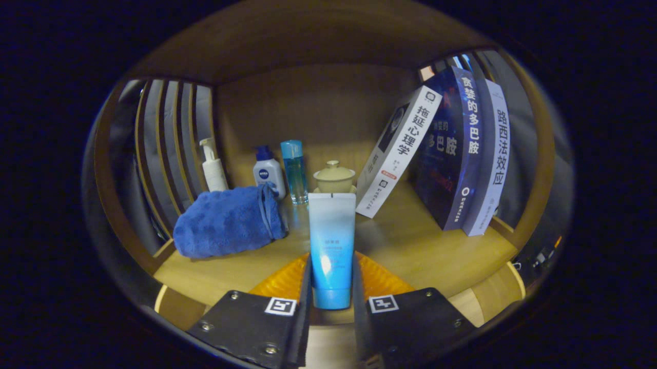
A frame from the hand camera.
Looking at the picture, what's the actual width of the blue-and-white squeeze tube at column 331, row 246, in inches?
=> Approximately 1.3 in.
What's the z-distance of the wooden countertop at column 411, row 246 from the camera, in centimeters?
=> Close to 19.2 cm.
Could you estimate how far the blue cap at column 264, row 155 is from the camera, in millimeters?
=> That's 323 mm.
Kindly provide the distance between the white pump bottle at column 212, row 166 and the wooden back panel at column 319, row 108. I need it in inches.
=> Straight line: 11.0 in.
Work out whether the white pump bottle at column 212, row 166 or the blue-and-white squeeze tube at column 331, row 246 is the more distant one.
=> The white pump bottle is the more distant one.
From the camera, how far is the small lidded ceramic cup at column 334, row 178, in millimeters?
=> It's roughly 298 mm from the lens.
